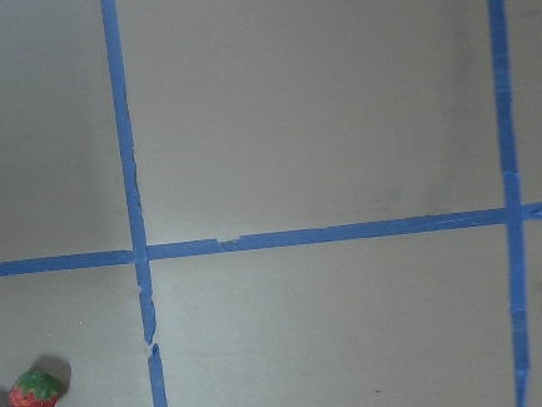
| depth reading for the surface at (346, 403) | 39cm |
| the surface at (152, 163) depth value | 39cm |
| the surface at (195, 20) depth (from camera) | 38cm |
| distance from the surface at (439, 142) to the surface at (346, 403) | 18cm |
